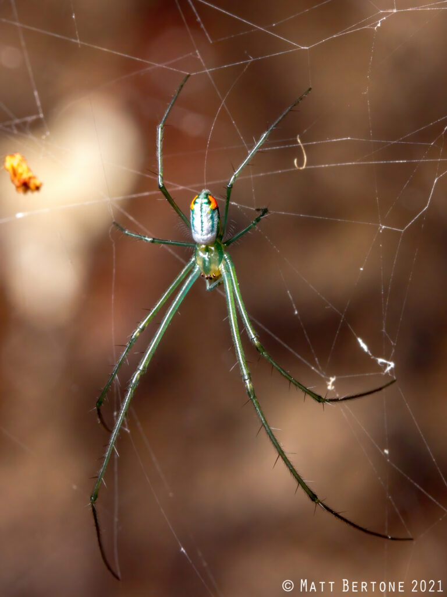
width of the spider at (x=215, y=275) in scene (cm)	1.6
the spider at (x=215, y=275) len (cm)	3.0
